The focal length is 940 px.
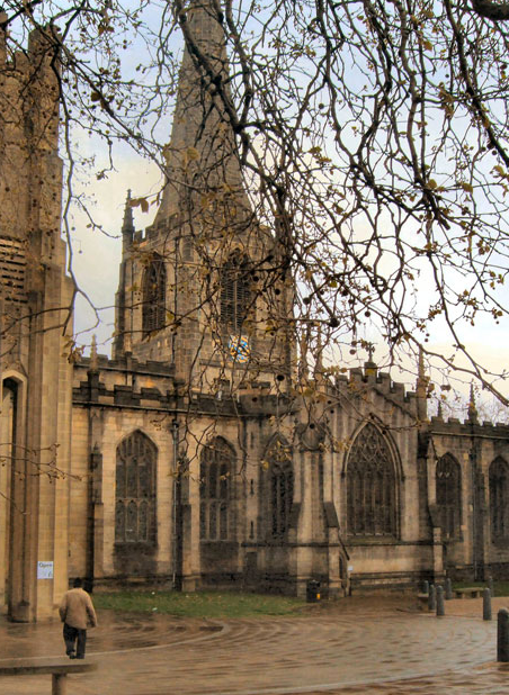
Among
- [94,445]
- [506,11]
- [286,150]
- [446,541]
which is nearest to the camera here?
[506,11]

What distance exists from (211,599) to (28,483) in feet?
33.5

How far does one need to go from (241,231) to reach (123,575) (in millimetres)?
29554

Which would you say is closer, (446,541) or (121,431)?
(121,431)

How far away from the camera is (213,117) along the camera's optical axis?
41.2 m

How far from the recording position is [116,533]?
117ft

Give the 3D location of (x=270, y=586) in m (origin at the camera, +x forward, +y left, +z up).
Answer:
(36.29, -0.63, -9.26)

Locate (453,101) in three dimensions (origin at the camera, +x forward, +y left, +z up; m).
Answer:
(6.73, -1.40, 1.74)

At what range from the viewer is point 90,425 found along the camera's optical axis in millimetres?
34982

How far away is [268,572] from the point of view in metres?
36.8

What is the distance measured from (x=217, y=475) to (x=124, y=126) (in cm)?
3240

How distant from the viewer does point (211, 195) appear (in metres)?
6.48

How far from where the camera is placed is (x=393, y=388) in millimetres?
39490

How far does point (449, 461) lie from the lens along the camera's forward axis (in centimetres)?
4617

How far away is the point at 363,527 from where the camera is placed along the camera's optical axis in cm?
3830

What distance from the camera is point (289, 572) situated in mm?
35288

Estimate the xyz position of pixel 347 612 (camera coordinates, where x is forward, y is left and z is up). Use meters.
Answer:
(28.78, -2.85, -8.14)

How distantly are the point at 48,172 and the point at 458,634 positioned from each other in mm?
15671

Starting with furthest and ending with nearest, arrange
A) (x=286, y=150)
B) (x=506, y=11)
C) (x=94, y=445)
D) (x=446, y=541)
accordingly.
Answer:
(x=446, y=541), (x=94, y=445), (x=286, y=150), (x=506, y=11)

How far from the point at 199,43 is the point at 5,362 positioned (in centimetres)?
1648

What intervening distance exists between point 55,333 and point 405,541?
20317 mm

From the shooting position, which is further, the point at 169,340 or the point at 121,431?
the point at 169,340
